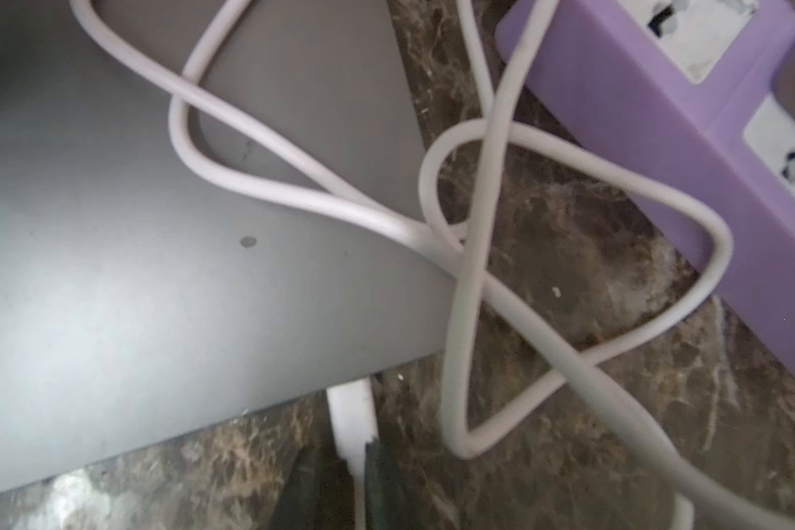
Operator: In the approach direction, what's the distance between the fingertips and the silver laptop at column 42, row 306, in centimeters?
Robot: 0.9
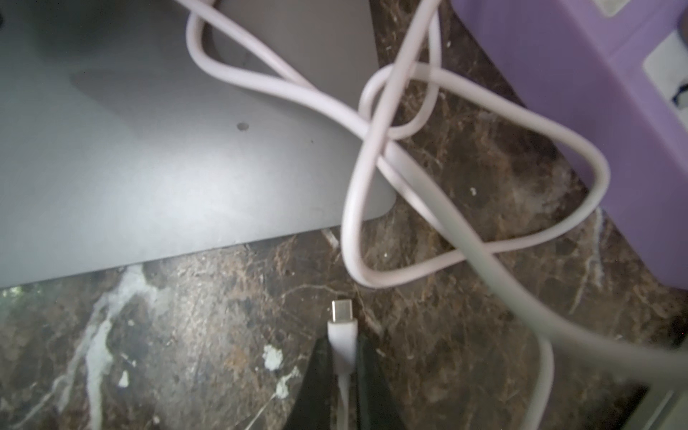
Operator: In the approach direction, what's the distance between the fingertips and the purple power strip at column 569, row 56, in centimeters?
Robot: 2.9
